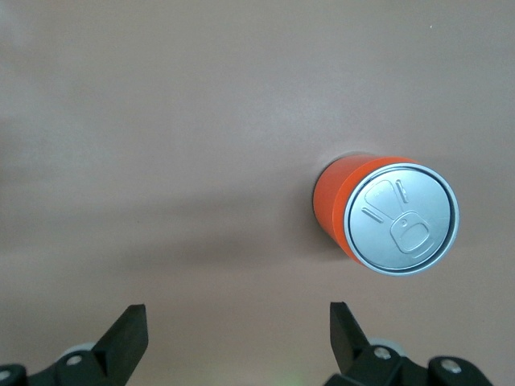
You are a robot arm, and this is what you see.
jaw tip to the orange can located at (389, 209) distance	33 cm.
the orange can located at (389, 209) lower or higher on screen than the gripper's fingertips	Higher.
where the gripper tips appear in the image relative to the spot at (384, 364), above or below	Above.
